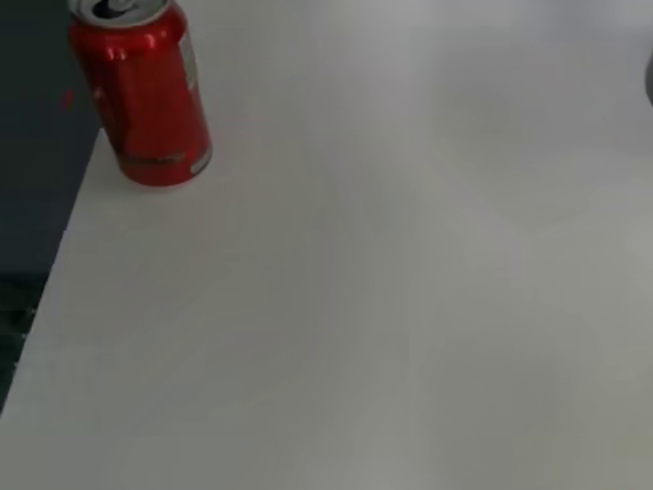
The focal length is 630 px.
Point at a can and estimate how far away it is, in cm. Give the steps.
Location: (141, 77)
Endpoints: (94, 95), (195, 55)
Size in pixels = sqrt((195 - 94)^2 + (95 - 55)^2) = 109 px
Actual size ≈ 6.5 cm
Depth = focal length * actual size / size in pixels = 630 * 6.5 / 109 = 37.6 cm
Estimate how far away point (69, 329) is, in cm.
37.7
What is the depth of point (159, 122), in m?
0.389
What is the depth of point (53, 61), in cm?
176.9
